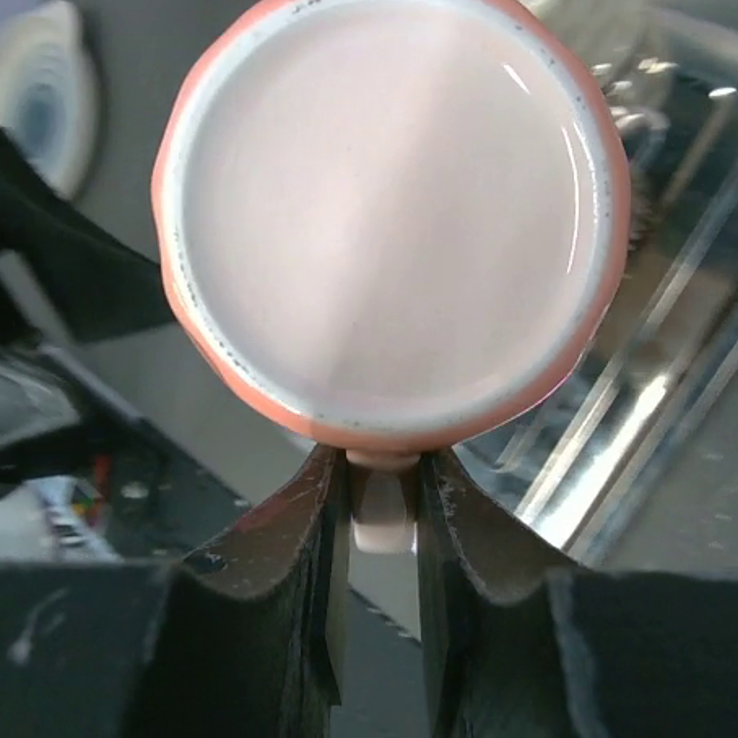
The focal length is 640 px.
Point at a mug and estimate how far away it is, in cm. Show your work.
Pixel: (389, 202)
Edges: (165, 285), (617, 134)
Size in the image = √((617 − 165)² + (285 − 134)²) = 477 px
Real size ≈ 7.5 cm
Distance = focal length × real size / size in the image = 640 × 7.5 / 477 = 10.1 cm
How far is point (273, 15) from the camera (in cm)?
9.4
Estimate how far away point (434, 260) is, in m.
0.100
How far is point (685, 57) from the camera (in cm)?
30.3
